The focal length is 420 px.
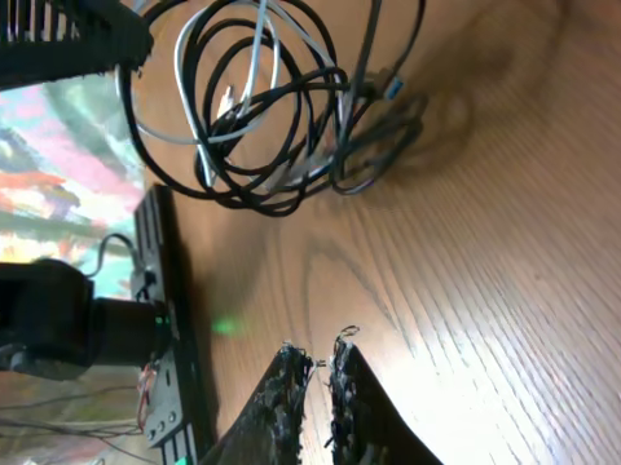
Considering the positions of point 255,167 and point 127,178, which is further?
point 127,178

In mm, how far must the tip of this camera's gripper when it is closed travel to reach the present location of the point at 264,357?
252

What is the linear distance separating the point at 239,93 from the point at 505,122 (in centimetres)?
30.7

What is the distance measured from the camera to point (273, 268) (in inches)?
13.92

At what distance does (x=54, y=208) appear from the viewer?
97.9cm

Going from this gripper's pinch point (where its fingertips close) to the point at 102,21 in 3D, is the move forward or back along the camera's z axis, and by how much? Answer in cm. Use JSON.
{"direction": "forward", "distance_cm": 6.3}

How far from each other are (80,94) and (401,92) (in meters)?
0.736

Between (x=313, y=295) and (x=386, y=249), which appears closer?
(x=386, y=249)

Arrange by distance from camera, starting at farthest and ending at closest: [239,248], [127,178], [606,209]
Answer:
[127,178], [239,248], [606,209]

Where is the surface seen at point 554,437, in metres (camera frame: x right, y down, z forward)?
(0.109, 0.092, 0.187)

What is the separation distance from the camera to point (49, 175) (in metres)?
0.910

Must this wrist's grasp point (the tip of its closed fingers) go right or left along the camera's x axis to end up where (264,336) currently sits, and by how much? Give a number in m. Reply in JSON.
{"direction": "left", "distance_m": 0.037}

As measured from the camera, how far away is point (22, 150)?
0.852 meters

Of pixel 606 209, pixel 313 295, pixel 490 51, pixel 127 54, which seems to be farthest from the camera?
pixel 313 295

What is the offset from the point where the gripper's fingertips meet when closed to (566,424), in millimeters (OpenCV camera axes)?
(114, 51, 90)

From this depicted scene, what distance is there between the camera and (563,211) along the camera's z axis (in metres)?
0.206

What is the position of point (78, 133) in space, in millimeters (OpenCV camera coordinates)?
(-481, -205, 860)

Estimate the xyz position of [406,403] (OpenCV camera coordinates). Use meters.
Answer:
(0.055, 0.098, 0.241)

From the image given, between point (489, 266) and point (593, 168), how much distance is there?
0.068 metres

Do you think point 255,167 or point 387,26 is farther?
point 255,167

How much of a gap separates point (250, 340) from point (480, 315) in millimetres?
198

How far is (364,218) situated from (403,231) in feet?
0.114

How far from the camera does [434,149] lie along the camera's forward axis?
268 mm

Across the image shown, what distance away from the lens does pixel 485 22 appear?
10.32 inches

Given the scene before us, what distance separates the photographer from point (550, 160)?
8.48 inches

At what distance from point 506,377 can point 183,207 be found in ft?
1.309

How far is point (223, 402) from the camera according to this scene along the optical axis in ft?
1.181
